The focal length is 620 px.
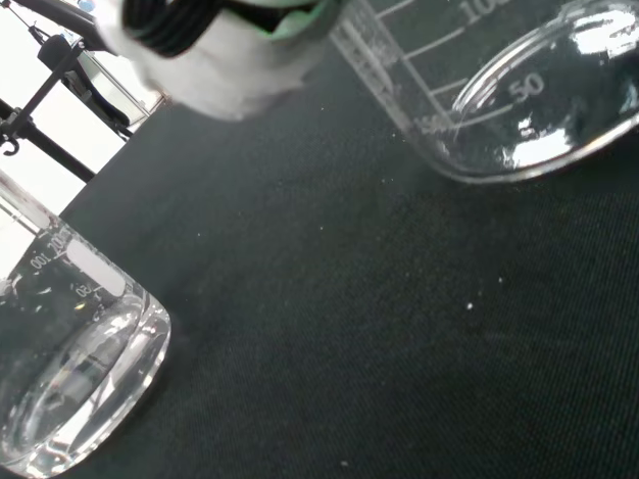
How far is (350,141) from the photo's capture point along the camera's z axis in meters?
0.220

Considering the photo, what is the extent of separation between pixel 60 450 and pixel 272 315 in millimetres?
69

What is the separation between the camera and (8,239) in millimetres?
170

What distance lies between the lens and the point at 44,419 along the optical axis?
6.69 inches

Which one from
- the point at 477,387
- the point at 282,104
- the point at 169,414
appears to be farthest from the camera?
the point at 282,104

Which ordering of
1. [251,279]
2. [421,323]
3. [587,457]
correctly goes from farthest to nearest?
[251,279], [421,323], [587,457]

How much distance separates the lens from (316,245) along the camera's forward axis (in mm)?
180

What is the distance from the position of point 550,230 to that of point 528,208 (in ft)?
0.034

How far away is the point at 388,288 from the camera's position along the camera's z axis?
0.141 metres

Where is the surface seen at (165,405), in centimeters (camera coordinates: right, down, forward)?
(-4.2, 4.5, 17.0)

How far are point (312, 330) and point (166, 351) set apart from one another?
6.5cm

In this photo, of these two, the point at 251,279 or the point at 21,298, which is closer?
the point at 21,298

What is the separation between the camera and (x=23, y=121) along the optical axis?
2.527ft

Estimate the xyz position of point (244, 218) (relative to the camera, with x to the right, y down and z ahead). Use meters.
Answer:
(-0.028, -0.008, 0.236)

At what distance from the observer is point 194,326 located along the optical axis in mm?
195

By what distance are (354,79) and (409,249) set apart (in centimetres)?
14.0

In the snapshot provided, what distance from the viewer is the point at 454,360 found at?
112mm

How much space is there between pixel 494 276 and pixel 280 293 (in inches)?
2.74

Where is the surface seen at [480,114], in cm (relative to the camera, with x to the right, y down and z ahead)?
(3.6, -2.8, 13.9)

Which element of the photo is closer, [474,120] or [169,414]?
[474,120]

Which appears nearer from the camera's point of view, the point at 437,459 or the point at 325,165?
the point at 437,459

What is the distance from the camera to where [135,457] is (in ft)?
0.531

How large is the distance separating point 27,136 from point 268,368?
77.8 centimetres
